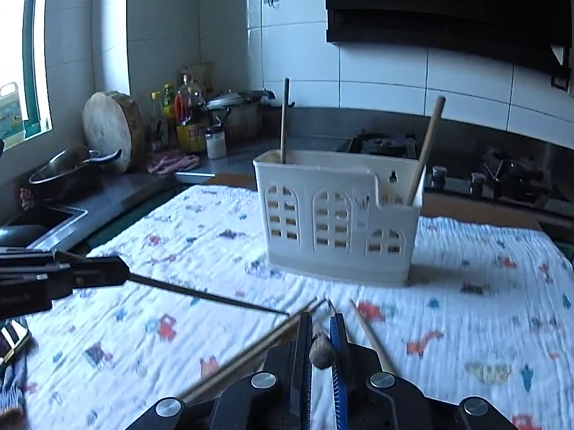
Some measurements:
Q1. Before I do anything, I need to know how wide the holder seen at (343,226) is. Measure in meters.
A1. 0.18 m.

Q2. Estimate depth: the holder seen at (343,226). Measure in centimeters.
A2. 34 cm.

